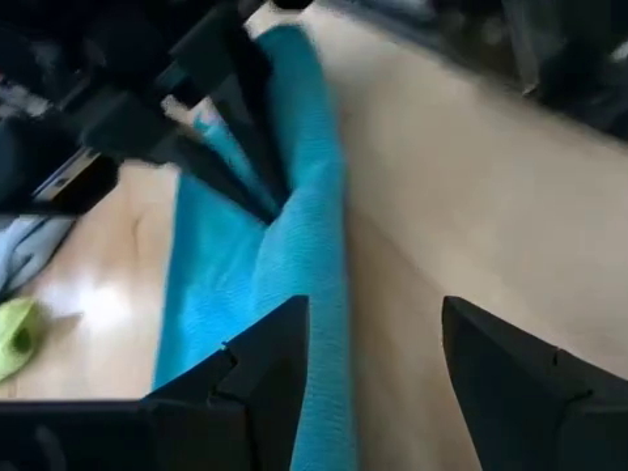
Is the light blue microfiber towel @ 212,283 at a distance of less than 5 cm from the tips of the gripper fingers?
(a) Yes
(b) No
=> (b) No
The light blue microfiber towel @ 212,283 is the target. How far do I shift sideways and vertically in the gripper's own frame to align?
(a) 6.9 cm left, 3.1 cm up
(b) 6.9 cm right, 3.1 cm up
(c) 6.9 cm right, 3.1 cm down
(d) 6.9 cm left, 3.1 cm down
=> (d) 6.9 cm left, 3.1 cm down
